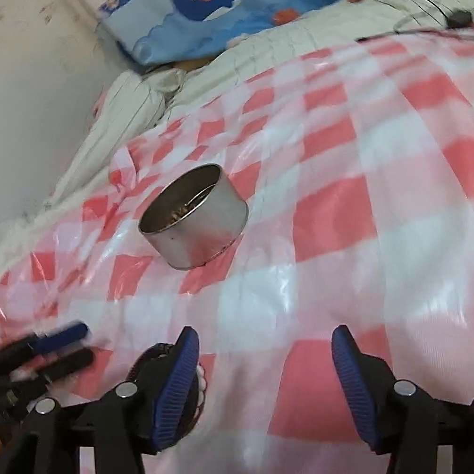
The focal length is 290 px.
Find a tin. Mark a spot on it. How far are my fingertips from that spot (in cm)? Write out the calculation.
Where the fingertips would meet: at (268, 341), depth ≈ 12.9 cm
Tin: at (196, 219), depth ≈ 22.9 cm
Forward = object depth − fingertip depth = 22.9 − 12.9 = 10.0 cm
Right of the fingertips ≈ -5.7 cm
Down from the fingertips ≈ -7.1 cm
Distance = √(forward² + right² + down²) = √(10.0² + (-5.7)² + (-7.1)²) = 13.5 cm
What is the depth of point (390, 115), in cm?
20.6
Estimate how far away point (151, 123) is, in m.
0.732
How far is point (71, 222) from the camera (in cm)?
47.1
